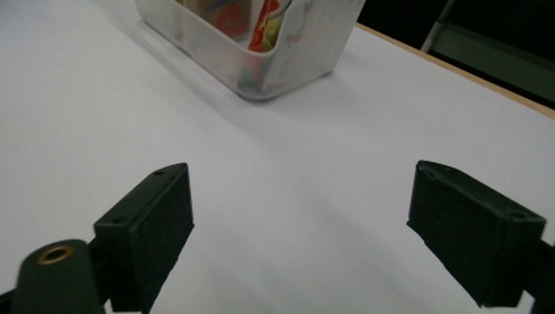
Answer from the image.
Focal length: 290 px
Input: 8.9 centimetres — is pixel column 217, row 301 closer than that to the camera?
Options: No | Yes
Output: No
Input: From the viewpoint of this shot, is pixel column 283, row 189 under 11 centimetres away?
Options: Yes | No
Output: No
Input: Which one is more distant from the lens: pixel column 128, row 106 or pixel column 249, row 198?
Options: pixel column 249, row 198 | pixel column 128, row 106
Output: pixel column 128, row 106
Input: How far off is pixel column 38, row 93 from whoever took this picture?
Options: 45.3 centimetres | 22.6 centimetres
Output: 22.6 centimetres
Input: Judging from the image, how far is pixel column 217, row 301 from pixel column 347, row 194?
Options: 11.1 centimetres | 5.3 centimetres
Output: 11.1 centimetres
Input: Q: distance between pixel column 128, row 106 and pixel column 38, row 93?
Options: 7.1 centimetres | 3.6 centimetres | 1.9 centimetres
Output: 7.1 centimetres
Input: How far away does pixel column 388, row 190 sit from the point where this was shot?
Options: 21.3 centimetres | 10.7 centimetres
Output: 21.3 centimetres
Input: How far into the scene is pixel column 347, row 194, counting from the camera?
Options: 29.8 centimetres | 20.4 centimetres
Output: 20.4 centimetres
